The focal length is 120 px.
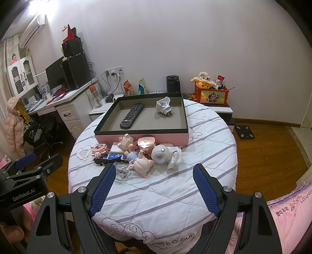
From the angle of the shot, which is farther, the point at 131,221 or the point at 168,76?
the point at 168,76

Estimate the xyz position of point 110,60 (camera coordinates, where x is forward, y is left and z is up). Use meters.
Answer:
(1.115, 0.496, 0.833)

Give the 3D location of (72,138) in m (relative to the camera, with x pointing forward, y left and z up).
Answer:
(1.625, 1.324, -0.059)

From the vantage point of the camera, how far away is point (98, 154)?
313 mm

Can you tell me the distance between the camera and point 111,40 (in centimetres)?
94.2

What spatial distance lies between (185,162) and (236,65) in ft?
4.35

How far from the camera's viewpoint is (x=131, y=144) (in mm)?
300

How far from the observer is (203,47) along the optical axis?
0.90 meters

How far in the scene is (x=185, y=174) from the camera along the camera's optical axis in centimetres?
26.2

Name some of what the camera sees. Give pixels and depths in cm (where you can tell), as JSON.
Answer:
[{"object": "clear glass bottle", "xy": [122, 172]}, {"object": "pink box", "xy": [142, 139], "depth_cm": 30.4}, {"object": "black remote", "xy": [131, 116], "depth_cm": 44.1}, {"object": "white plug adapter", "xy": [163, 107], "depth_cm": 42.1}, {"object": "scale", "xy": [244, 131], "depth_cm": 123.0}, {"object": "round quilted table", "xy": [162, 187], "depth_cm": 24.5}]

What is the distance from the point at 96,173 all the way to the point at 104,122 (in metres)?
0.19

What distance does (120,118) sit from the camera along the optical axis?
0.47 meters

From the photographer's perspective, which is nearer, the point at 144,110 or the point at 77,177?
the point at 77,177

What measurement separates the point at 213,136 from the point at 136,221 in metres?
0.31

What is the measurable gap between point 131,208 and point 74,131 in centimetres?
131.4

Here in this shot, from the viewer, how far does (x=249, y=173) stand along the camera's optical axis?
850mm

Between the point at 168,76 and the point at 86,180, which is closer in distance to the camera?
the point at 86,180

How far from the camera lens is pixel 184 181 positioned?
249mm
